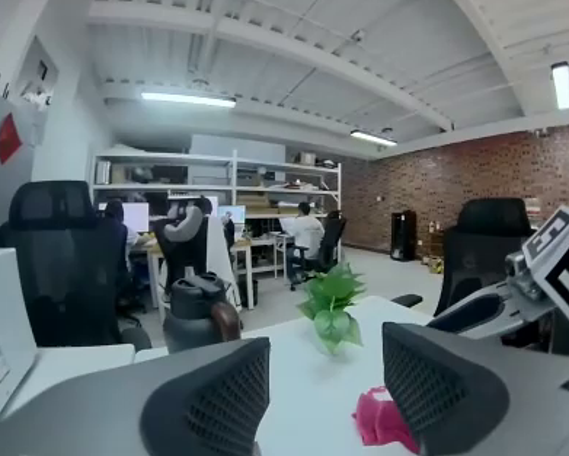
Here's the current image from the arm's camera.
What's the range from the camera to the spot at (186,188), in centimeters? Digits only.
272.1
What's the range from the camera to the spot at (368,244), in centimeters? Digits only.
504.8
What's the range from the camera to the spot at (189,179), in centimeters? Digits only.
377.9
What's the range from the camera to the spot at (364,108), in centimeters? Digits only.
327.2
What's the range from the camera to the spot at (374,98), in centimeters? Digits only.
289.2
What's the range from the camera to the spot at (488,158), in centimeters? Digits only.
284.4
